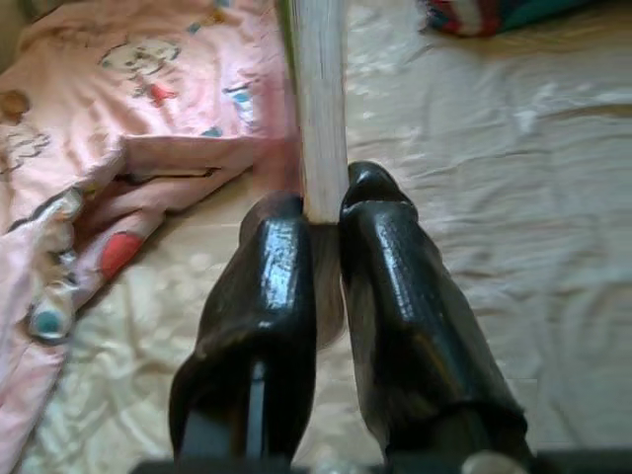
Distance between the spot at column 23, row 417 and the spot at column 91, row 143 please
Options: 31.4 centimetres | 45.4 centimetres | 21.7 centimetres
45.4 centimetres
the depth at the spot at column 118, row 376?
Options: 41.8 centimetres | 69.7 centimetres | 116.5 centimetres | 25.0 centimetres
41.8 centimetres
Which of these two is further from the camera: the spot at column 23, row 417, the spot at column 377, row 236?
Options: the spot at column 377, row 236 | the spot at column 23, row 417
the spot at column 23, row 417
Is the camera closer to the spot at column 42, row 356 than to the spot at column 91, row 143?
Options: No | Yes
Yes
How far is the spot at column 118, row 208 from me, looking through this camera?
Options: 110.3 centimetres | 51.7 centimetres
51.7 centimetres
